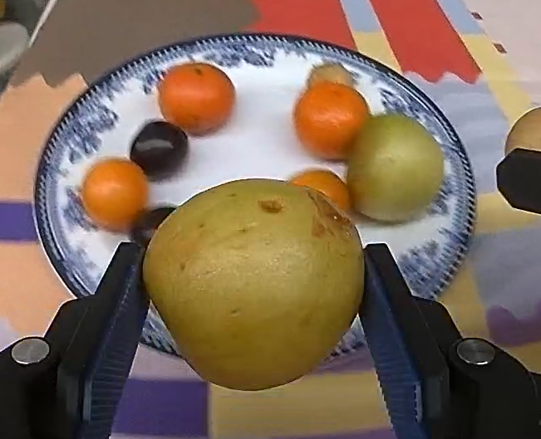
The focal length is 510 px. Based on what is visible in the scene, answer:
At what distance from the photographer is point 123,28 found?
1.135 feet

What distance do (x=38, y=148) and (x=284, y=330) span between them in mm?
222

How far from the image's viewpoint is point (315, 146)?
0.818 feet

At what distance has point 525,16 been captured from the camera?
38.2 cm

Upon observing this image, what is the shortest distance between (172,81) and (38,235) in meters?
0.104

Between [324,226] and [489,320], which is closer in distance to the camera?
[324,226]

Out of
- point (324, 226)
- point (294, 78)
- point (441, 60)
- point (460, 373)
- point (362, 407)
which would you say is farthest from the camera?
point (441, 60)

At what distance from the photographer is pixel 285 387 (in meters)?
0.195

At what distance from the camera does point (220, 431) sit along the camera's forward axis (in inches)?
7.20

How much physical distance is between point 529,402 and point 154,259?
0.077m

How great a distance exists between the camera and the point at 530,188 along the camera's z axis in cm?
13.8

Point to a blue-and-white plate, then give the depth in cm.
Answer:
(458, 168), 25.1 cm

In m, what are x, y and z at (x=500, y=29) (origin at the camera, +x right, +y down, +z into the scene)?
(0.188, -0.146, 0.362)

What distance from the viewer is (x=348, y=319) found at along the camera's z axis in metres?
0.106

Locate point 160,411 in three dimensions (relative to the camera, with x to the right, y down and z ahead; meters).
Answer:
(-0.041, 0.076, 0.186)

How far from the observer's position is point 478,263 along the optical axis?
0.758 ft

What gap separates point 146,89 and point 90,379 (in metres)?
0.237

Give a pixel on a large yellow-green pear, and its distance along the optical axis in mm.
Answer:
[254, 284], 94 mm

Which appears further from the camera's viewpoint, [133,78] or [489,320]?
[133,78]
